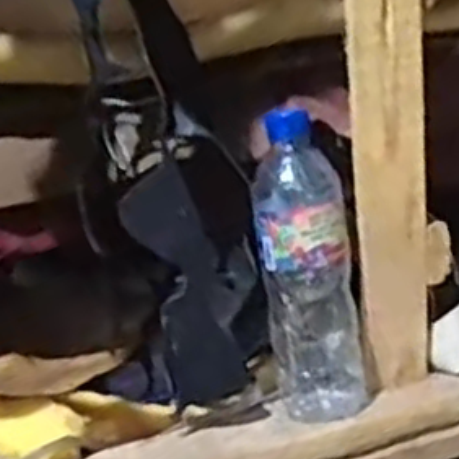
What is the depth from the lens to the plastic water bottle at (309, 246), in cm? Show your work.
Edge pixels: (285, 106), (329, 421)
Physical size across the view ≈ 23.7 cm
Size in the image = √((329 − 285)² + (421 − 106)²) = 318 px
Focal length ≈ 1010 px
Depth = focal length × physical size ÷ size in the image = 1010 × 23.7 ÷ 318 = 75.3 cm
